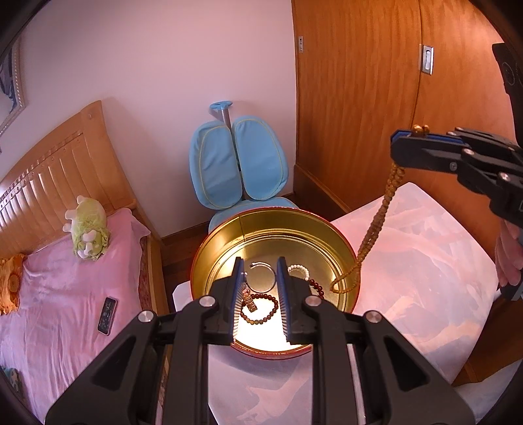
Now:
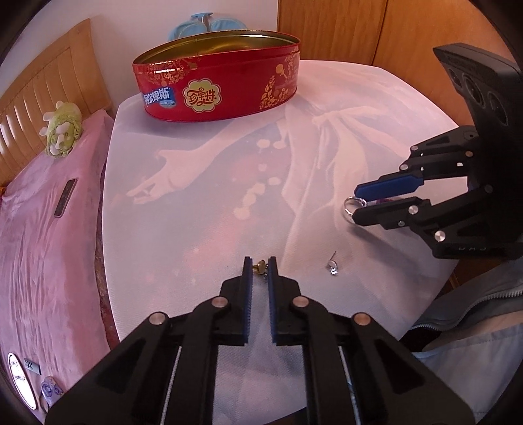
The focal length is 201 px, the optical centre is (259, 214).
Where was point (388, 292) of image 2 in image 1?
out of view
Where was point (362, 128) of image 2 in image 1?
hidden
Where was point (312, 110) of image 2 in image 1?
hidden
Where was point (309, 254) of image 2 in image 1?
out of view
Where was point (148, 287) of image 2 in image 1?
out of view
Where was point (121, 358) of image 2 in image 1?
on the gripper
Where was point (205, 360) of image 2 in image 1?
on the gripper
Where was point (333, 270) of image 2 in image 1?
out of view
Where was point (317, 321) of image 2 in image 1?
on the gripper
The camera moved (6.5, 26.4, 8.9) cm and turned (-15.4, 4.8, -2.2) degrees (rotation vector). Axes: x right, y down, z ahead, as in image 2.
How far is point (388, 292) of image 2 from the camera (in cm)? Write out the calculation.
In image 1: out of view, so can't triangulate
Depth: about 12.0 cm
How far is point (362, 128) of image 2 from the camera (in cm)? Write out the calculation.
In image 1: hidden, so can't triangulate
Depth: about 22.5 cm
